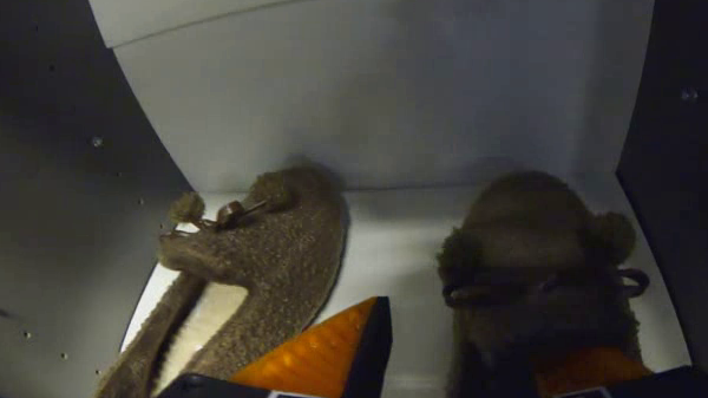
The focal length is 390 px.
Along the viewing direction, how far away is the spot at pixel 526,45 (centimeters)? 16.8 centimeters
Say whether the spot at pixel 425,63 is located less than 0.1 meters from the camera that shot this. no
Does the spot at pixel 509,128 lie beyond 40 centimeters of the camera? no
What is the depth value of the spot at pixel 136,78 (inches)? 9.3 inches
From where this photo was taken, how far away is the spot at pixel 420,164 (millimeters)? 252 millimeters
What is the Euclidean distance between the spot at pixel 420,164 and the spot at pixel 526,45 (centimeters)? 11.4 centimeters
